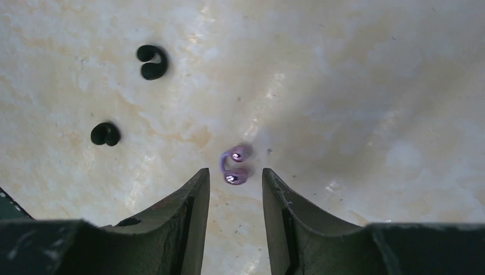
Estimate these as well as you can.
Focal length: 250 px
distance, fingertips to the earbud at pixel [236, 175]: 4.6 centimeters
